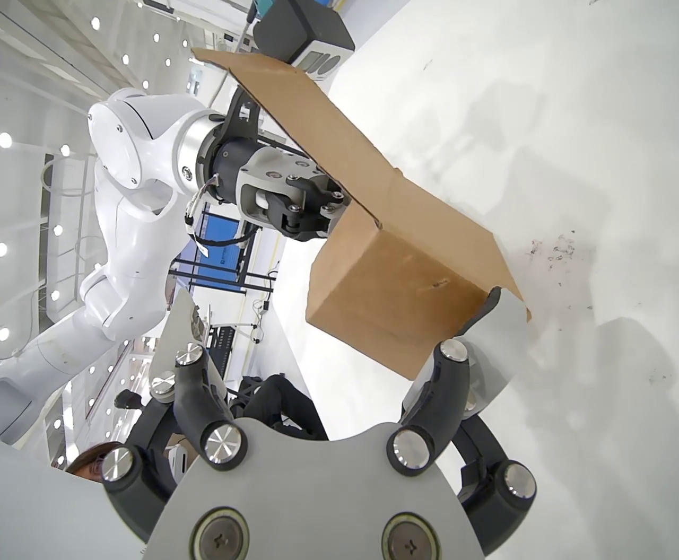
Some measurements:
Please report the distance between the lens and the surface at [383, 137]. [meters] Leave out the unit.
0.339
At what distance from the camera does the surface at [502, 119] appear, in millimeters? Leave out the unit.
180
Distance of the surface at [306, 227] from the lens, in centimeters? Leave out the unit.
17.3
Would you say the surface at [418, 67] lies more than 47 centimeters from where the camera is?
Nope
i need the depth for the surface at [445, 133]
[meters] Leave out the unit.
0.234
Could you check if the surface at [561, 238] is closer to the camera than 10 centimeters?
Nope
